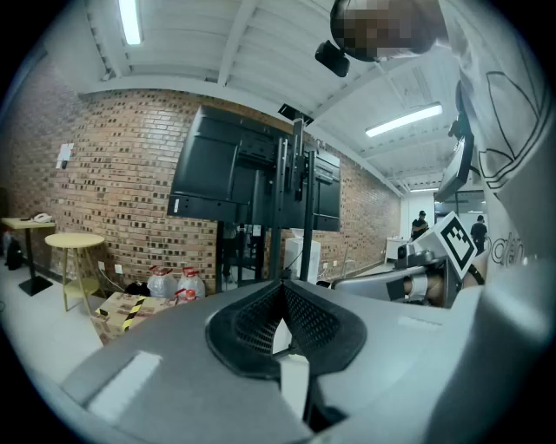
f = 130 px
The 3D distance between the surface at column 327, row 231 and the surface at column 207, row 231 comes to 157.8cm.
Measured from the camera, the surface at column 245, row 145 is 61.1cm away.
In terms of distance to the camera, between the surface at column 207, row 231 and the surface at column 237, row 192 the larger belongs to the surface at column 207, row 231.
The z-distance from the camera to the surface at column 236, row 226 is 95.5cm.
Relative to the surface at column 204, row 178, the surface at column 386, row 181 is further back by 242.7cm.
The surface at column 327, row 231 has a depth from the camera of 187.0cm.
